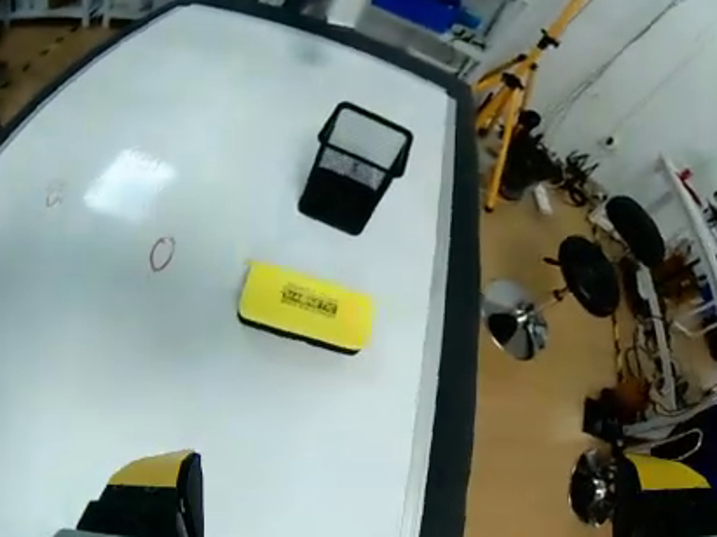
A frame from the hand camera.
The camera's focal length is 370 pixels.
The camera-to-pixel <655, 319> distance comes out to 173 centimeters.
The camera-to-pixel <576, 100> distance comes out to 207 centimeters.
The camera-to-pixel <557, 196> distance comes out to 220 centimeters.
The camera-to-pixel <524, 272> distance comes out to 167 centimeters.
